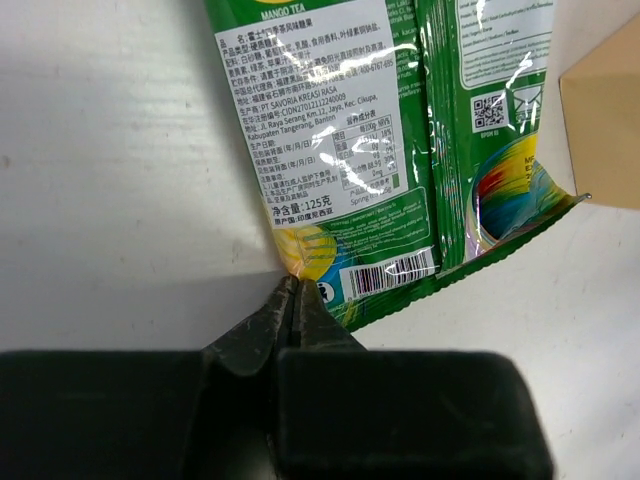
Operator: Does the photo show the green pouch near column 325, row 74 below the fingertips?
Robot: no
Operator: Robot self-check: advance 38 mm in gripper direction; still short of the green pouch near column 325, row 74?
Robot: no
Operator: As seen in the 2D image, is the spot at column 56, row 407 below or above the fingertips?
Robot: below
